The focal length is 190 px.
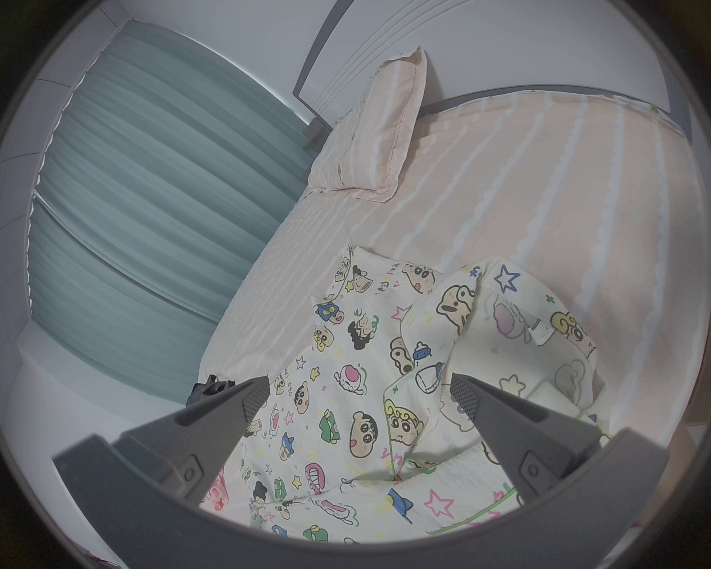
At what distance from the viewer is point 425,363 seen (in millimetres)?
168

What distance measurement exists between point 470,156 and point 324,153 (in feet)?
2.225

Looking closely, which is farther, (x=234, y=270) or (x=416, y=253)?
(x=234, y=270)

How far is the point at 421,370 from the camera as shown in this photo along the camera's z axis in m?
0.165

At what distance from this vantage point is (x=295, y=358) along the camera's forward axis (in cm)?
34.9

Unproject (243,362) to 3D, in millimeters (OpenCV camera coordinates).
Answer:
(-352, 241, 526)

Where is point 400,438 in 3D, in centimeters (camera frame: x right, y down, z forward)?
(4.3, 14.5, 14.9)

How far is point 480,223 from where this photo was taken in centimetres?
21.4

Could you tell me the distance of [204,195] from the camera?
105.6cm

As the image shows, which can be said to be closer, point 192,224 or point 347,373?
point 347,373

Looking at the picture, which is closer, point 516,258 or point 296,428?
point 516,258

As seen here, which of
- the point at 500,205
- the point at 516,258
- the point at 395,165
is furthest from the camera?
the point at 395,165

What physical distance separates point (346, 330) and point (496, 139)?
433 mm

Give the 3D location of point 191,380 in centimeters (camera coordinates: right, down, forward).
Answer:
(-176.2, 101.8, 152.2)

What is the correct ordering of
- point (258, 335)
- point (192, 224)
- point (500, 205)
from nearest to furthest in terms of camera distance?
point (500, 205) → point (258, 335) → point (192, 224)

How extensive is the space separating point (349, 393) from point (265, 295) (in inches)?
21.64

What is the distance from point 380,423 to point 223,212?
1561 millimetres

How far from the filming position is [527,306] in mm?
119

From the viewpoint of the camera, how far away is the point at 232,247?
1.306m

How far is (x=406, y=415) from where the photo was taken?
6.11 inches

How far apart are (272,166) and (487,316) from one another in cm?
157.9

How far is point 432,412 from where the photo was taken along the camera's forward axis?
0.148 m

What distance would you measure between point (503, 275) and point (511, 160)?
0.225 metres
